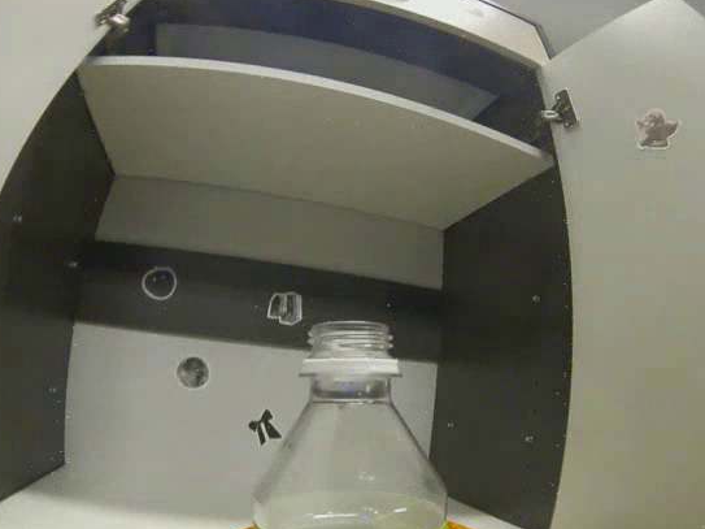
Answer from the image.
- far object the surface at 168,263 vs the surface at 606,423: surface at 168,263
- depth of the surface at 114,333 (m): 0.42
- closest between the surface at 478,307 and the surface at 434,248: surface at 478,307
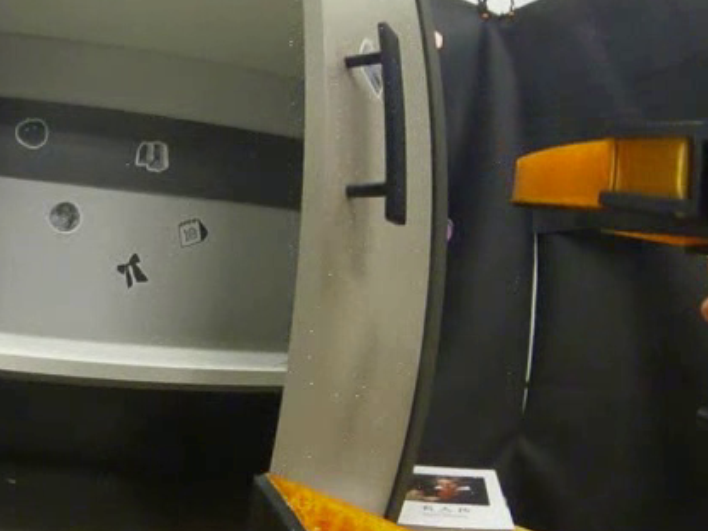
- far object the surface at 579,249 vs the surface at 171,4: surface at 579,249
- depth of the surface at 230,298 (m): 0.69
